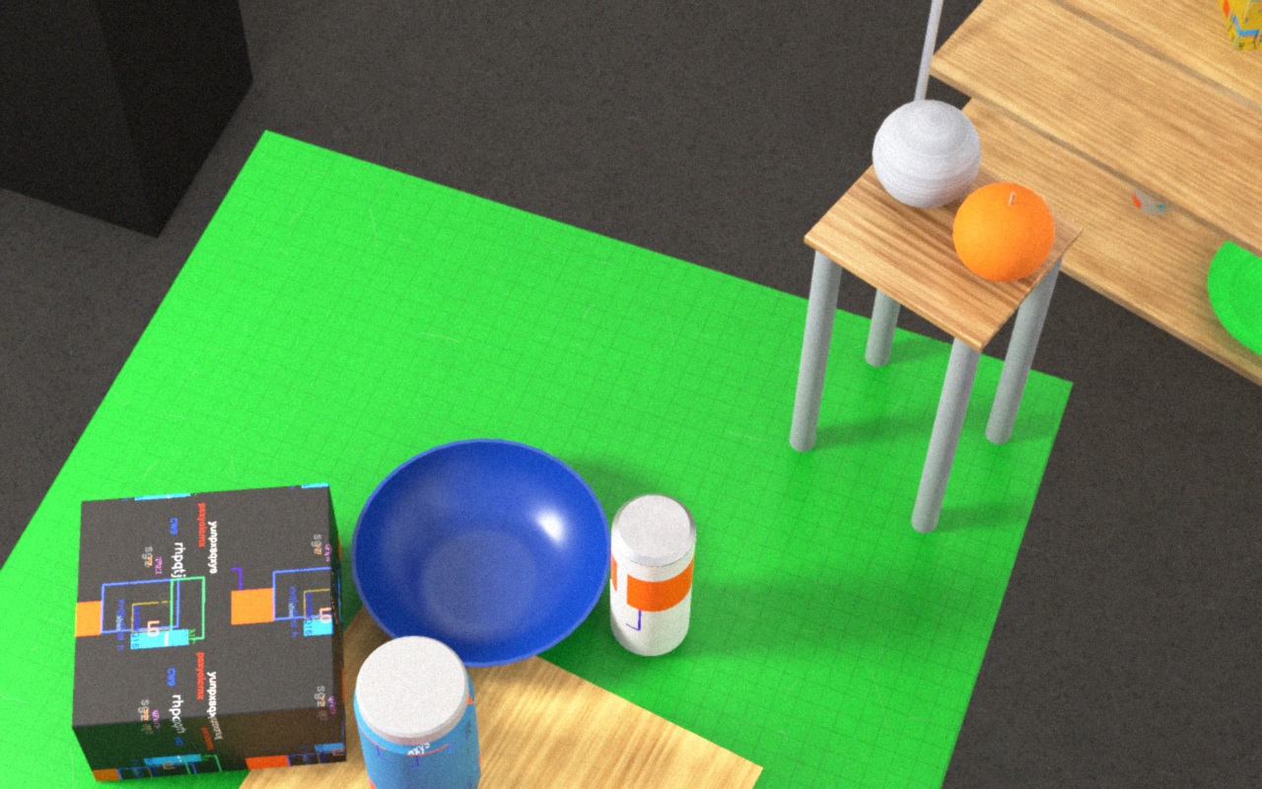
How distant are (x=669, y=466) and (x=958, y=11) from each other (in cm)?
160.6

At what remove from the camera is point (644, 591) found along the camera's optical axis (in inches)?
57.26

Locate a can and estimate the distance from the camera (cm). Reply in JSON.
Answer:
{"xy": [652, 573], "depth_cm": 143.3}

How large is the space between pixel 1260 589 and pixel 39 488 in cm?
140.2

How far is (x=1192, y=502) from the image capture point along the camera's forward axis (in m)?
2.65

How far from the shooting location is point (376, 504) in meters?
1.55

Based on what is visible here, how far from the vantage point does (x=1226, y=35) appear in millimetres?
2472

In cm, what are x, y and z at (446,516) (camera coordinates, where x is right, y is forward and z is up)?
(-12.8, 158.2, -8.4)

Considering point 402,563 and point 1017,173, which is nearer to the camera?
point 402,563

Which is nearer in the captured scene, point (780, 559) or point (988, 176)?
point (988, 176)

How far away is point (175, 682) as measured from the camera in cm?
142.6

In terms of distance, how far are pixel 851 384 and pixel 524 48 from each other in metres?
1.46

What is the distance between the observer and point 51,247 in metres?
2.83

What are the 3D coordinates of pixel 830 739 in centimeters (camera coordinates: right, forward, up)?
(13.1, 150.5, -22.7)

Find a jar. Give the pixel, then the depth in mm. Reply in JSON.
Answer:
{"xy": [417, 717], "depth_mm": 1364}

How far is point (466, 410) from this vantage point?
64.56 inches

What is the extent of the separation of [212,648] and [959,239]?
53.0 cm

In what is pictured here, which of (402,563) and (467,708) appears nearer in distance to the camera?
(467,708)

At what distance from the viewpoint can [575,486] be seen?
1.56m
